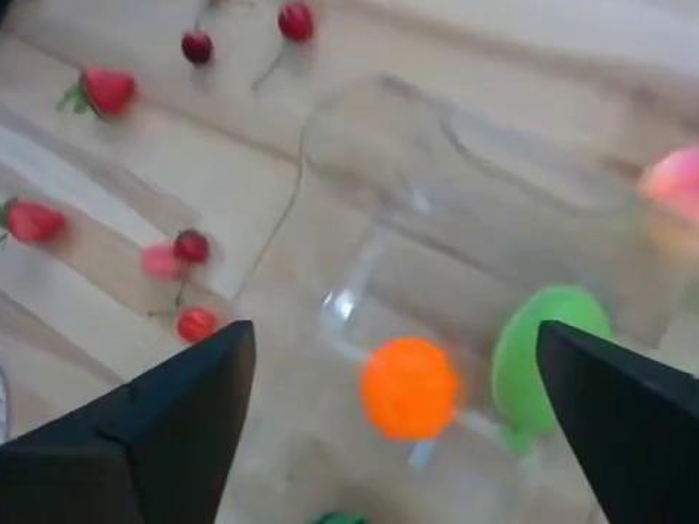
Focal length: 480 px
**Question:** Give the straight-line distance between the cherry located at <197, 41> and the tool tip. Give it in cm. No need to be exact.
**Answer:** 31 cm, roughly.

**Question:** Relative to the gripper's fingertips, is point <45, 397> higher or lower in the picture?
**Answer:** Point <45, 397> is lower in the picture.

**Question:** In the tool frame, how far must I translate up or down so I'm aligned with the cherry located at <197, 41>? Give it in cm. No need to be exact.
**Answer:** You'd move 8 cm up.

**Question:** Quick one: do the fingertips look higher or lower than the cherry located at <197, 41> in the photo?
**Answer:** The fingertips are lower in the photo.

